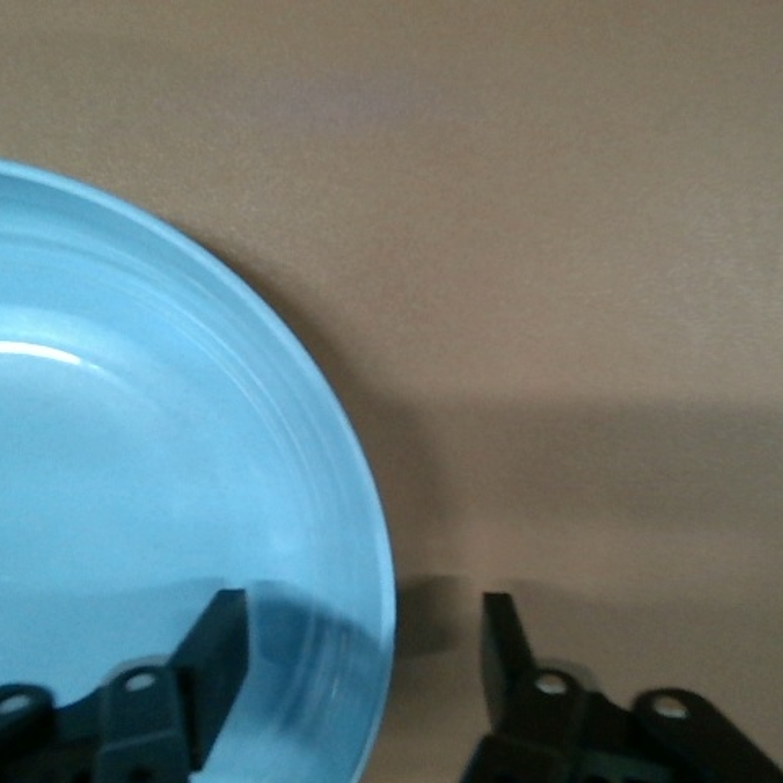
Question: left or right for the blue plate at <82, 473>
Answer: left

